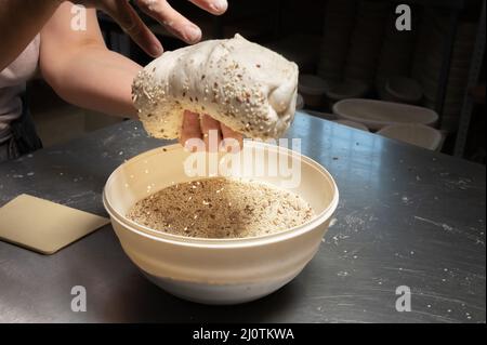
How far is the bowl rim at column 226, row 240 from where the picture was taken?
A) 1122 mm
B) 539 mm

A

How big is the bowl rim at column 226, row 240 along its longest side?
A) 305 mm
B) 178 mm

A

